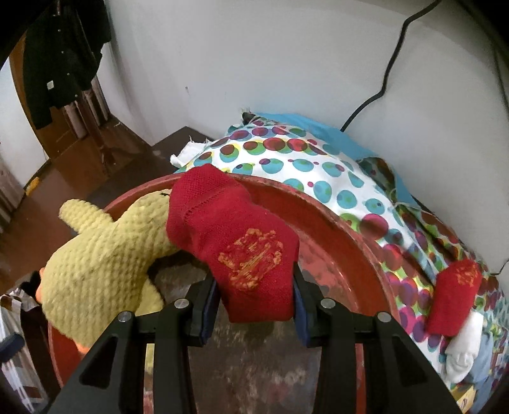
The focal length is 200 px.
Want the yellow plush duck farther from the image centre? Push it from which side, left or right?
(A) right
(B) left

(A) right

If the yellow plush duck rolls and bumps the red sock at column 250, row 249, does the red sock at column 250, row 249 get pushed right or left as the camera sees it?
(A) right
(B) left

(A) right

